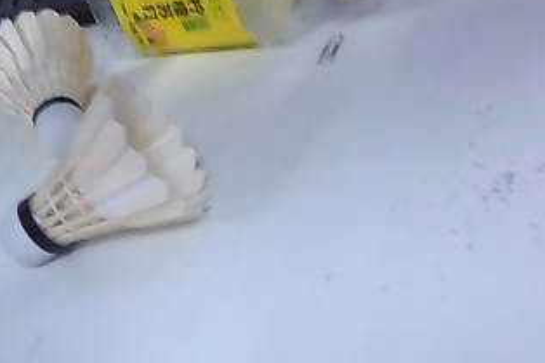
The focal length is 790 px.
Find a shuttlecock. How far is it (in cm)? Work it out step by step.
Pixel: (35, 63)
Opposite edges: (9, 109), (84, 31)
Size in pixels = sqrt((84 - 9)^2 + (109 - 31)^2) = 108 px
True size ≈ 6.2 cm
Depth = focal length * true size / size in pixels = 790 * 6.2 / 108 = 45.4 cm
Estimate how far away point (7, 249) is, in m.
0.342
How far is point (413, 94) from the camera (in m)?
0.330
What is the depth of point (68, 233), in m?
0.324
